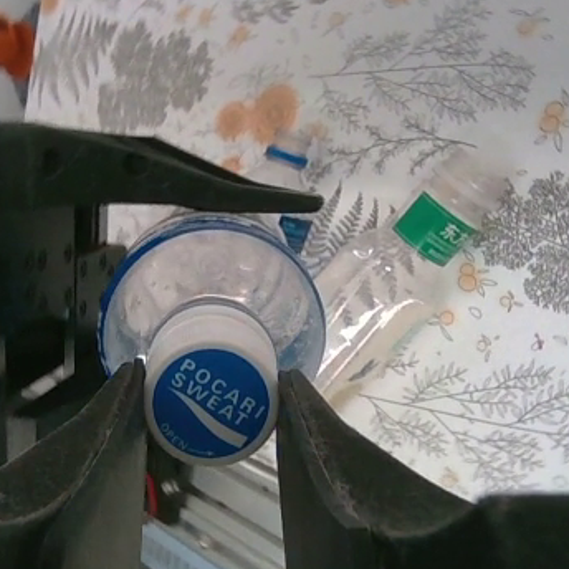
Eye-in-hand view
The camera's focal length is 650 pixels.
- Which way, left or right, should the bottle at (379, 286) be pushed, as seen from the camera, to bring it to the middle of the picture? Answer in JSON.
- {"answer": "left"}
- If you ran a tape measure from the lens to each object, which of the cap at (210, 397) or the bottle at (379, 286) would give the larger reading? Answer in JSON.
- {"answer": "the bottle"}
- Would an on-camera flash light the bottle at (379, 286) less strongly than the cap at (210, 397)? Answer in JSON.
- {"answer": "yes"}
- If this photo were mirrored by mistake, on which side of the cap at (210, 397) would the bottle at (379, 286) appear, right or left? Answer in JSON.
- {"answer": "left"}
